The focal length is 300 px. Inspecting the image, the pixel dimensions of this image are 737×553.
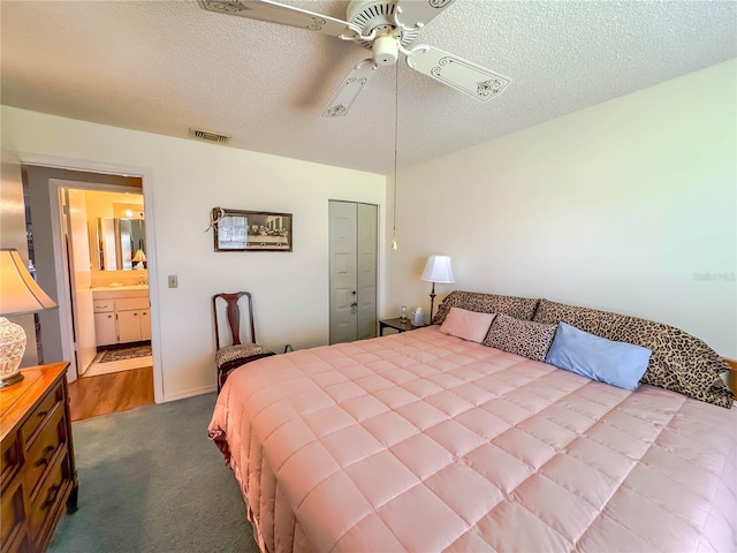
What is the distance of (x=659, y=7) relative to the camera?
1.26m

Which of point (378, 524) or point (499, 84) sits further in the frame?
point (499, 84)

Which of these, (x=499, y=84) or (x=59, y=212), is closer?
(x=499, y=84)

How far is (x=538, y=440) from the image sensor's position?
1159mm

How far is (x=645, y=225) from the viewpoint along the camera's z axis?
6.31 feet

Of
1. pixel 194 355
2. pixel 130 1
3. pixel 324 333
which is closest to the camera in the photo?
pixel 130 1

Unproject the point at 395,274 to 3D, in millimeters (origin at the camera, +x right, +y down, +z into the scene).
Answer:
(359, -23, 3959)

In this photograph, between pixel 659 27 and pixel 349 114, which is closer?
pixel 659 27

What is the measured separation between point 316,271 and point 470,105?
89.8 inches

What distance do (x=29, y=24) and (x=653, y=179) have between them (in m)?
3.40

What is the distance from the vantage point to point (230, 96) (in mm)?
1941

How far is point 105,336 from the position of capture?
4.07m

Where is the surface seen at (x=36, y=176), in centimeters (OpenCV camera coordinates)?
(-319, -96, 287)

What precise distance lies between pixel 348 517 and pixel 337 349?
1353 millimetres

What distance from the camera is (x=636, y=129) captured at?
194 centimetres

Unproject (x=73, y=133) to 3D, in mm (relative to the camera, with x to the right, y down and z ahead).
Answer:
(-2272, -1103, 2297)

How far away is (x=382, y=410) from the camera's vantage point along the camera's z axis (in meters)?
1.35

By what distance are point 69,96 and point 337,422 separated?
2.64 metres

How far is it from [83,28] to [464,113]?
85.7 inches

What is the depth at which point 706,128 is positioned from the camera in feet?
5.54

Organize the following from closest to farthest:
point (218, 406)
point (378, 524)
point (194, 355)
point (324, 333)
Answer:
1. point (378, 524)
2. point (218, 406)
3. point (194, 355)
4. point (324, 333)

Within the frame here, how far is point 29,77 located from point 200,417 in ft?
8.34

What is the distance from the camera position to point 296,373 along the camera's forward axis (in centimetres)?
173
